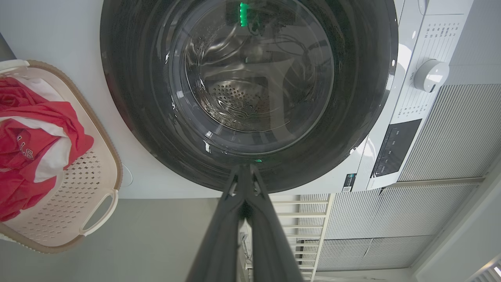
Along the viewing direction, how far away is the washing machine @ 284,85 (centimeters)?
Roughly 37.1cm.
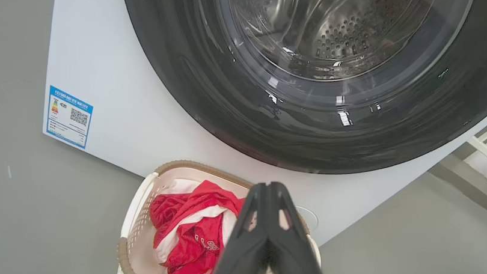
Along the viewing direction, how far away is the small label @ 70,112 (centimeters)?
Roughly 49.0cm.
